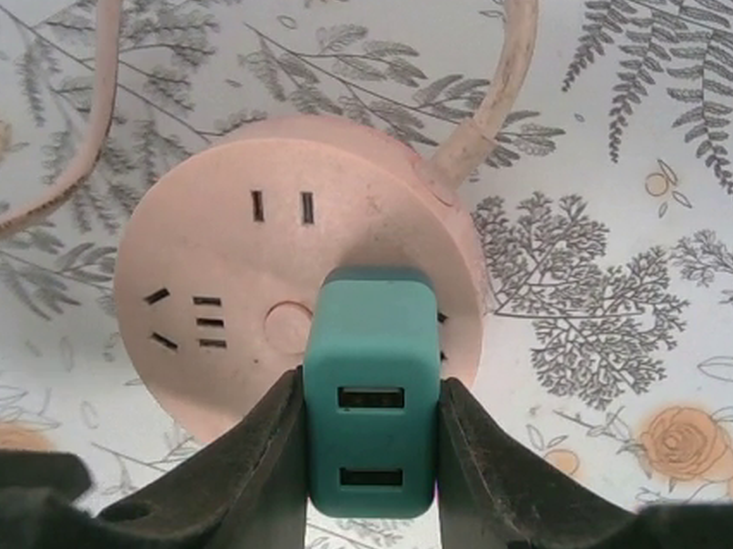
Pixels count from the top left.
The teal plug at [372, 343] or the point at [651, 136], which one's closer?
The teal plug at [372, 343]
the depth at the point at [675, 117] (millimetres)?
Approximately 218 millimetres
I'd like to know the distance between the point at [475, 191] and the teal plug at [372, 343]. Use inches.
Approximately 4.5 inches
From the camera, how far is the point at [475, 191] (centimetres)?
Approximately 23.0 centimetres
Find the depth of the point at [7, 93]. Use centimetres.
Approximately 24.7 centimetres
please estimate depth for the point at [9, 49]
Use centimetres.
Approximately 24.5 centimetres
